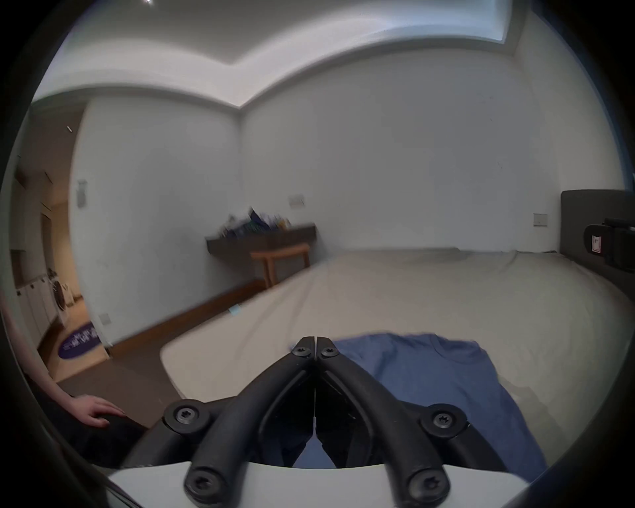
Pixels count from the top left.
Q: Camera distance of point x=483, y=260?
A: roughly 2.9 feet
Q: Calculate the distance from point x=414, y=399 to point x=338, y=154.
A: roughly 5.4 feet
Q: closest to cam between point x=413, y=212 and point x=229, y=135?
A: point x=413, y=212
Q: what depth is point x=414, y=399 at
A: roughly 0.8 feet
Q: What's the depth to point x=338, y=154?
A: roughly 4.8 feet
